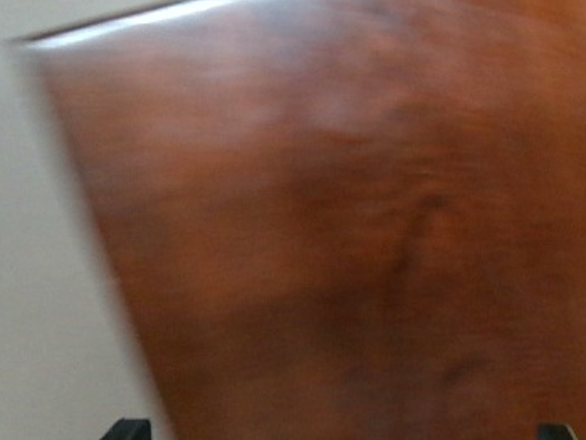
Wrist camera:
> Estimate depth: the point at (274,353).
0.328 m.
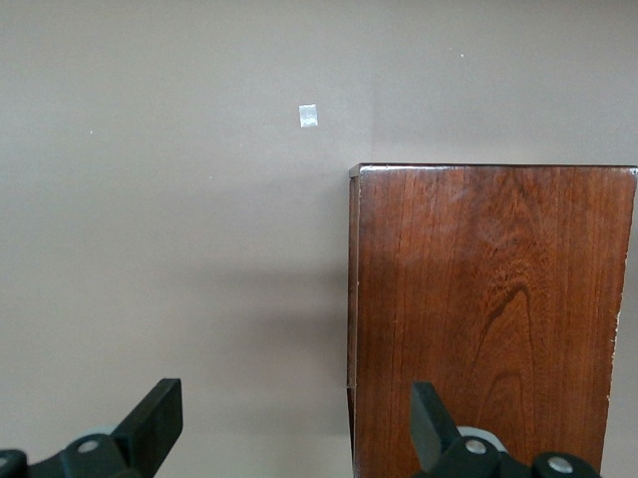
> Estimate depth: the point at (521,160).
0.558 m.
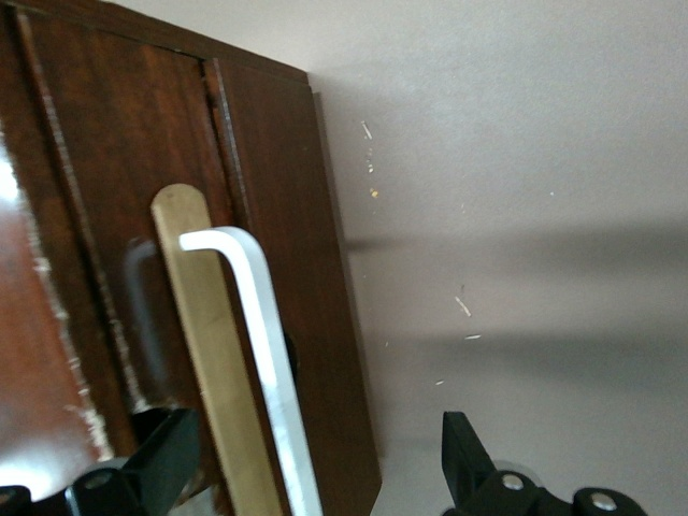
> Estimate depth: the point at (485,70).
0.257 m.
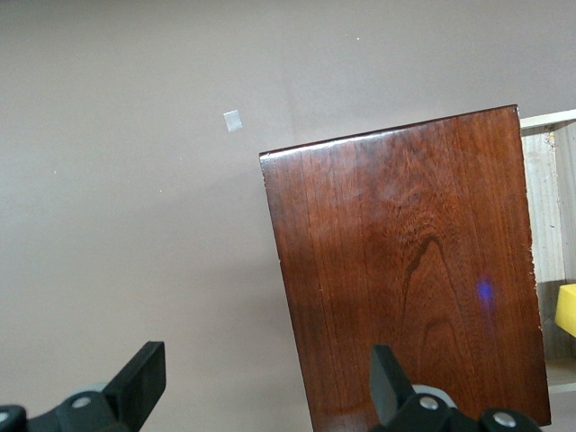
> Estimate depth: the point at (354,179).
0.353 m.
